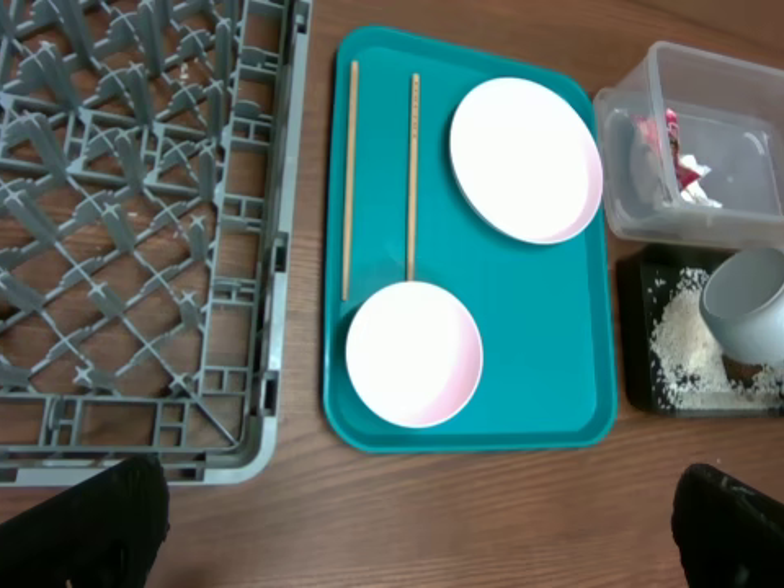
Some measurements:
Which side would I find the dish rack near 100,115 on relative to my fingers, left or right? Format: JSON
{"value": "left"}

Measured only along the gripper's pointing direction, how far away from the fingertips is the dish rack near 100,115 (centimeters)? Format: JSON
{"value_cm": 36.3}

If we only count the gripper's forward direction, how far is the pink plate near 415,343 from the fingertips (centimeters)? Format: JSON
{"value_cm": 32.9}

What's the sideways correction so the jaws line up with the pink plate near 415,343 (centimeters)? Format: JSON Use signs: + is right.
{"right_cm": -0.6}

